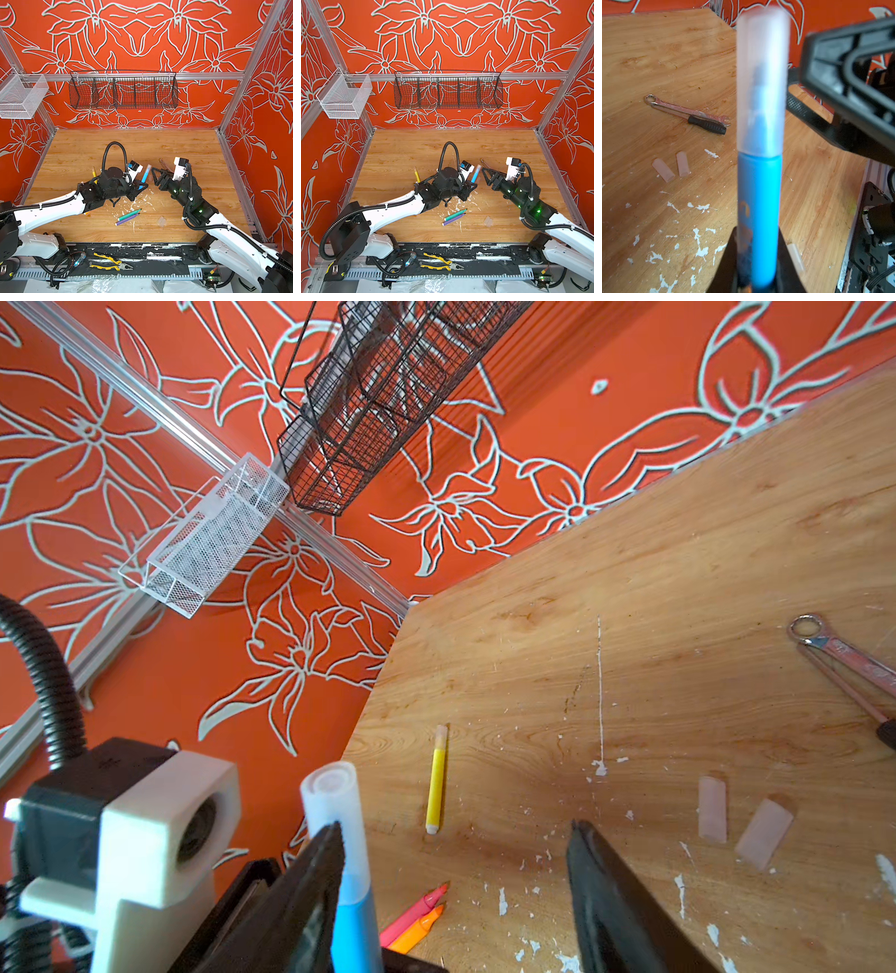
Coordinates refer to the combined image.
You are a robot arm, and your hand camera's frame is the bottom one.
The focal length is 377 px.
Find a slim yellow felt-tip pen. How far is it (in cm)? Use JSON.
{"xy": [435, 778], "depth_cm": 48.3}
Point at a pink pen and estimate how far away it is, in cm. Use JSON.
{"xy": [415, 910], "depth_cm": 38.5}
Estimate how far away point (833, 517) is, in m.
0.307
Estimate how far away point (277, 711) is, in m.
0.738
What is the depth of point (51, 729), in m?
0.136
